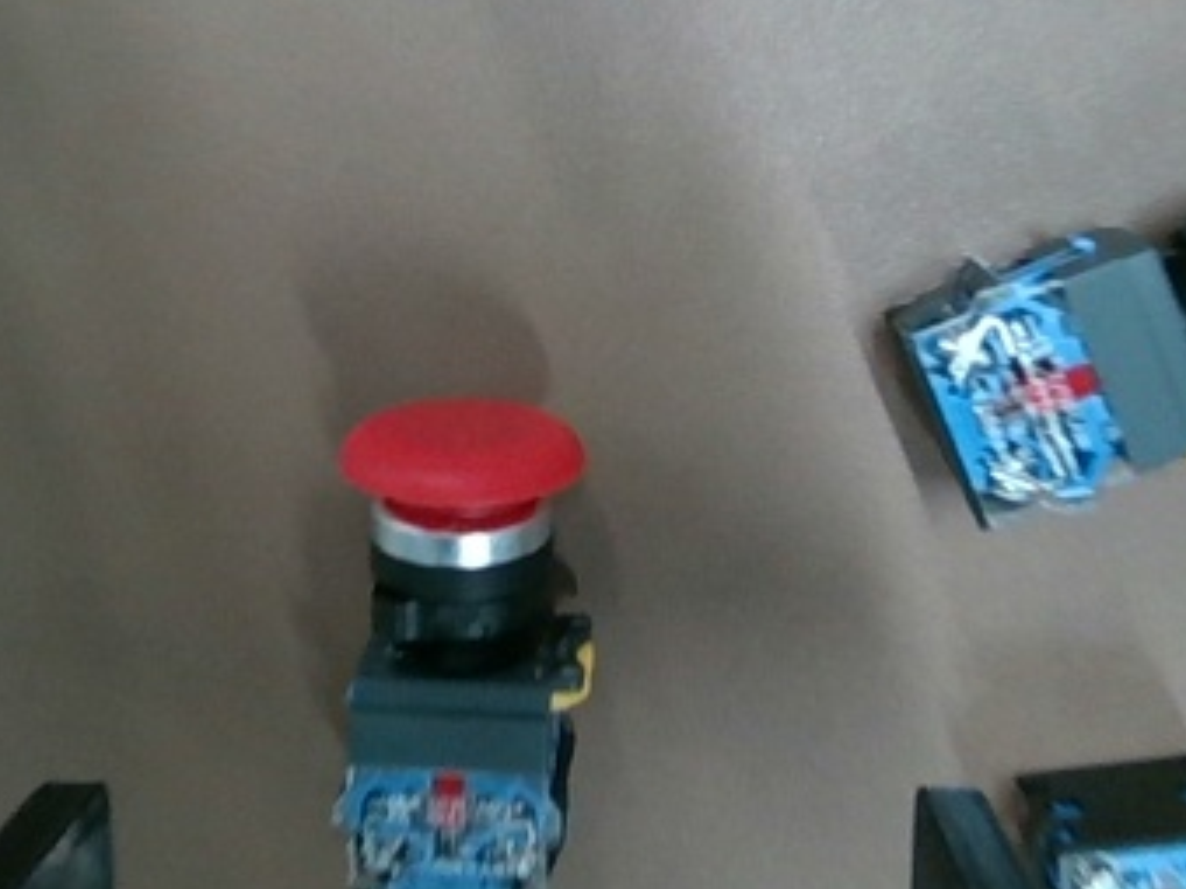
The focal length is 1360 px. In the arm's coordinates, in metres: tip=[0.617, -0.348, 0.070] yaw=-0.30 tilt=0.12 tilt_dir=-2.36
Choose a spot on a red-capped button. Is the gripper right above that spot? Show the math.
Red-capped button: at (460, 656)
Going straight down, the gripper lands at: (560, 609)
Error right in the picture ≈ -0.016 m
Error up in the picture ≈ -0.004 m
Picture right, in the arm's axes = (cos(yaw), sin(yaw)) = (cos(-0.30), sin(-0.30)) = (0.955, -0.296)
Picture up, in the arm's axes = (-sin(yaw), cos(yaw)) = (0.296, 0.955)
Move = error right × picture right + error up × picture up = -0.016 × (0.955, -0.296) + (-0.004) × (0.296, 0.955) = (-0.016, 0.001) m
Target = tip + move = (0.617, -0.348) + (-0.016, 0.001) = (0.601, -0.347) m
Distance to move = √((-0.016)² + 0.001²) = 0.016 m
Lined up (within 0.02 m)? 0.016 < 0.02, so yes
